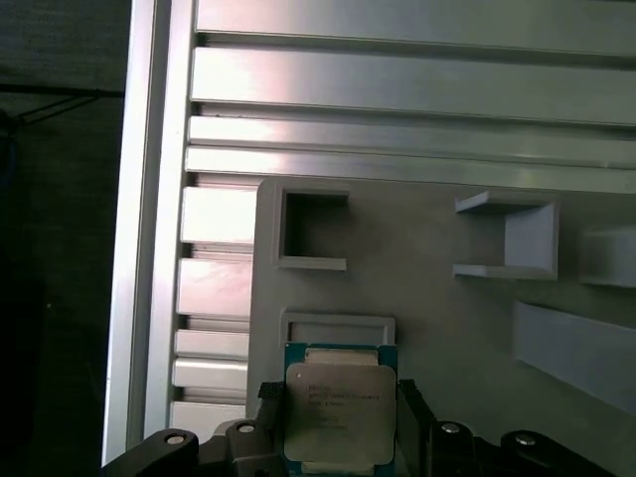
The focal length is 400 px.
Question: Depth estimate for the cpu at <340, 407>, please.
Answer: 150 mm

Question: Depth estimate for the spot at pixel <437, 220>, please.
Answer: 213 mm

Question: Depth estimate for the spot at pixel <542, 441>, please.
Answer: 107 mm

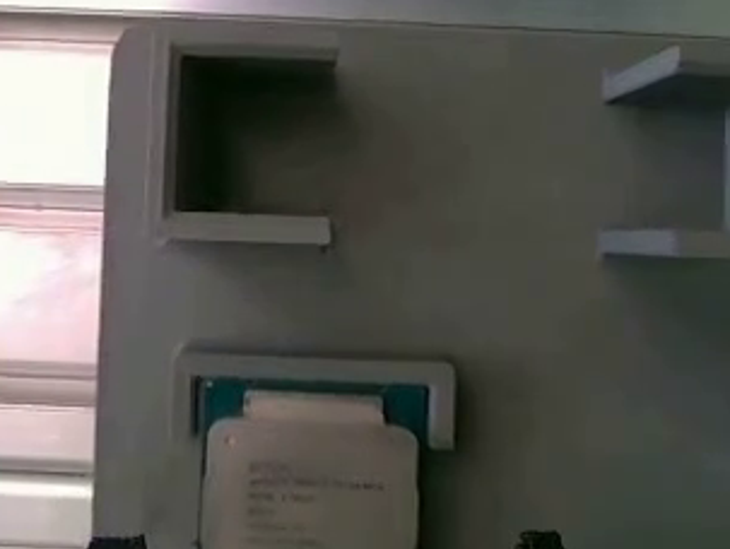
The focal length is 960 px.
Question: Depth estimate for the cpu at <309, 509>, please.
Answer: 195 mm

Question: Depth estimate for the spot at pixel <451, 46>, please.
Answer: 209 mm

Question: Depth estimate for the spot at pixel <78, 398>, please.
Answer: 214 mm

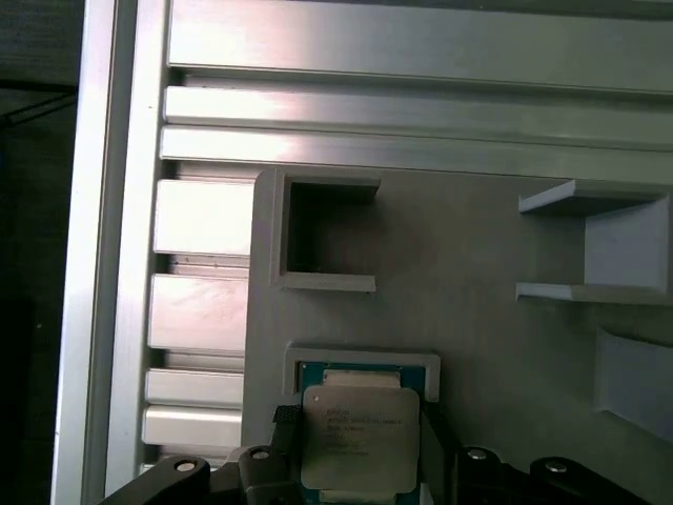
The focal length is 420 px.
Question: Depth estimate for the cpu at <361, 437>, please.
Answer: 149 mm

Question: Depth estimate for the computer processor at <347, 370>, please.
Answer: 155 mm

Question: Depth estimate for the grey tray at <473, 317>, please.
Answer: 167 mm

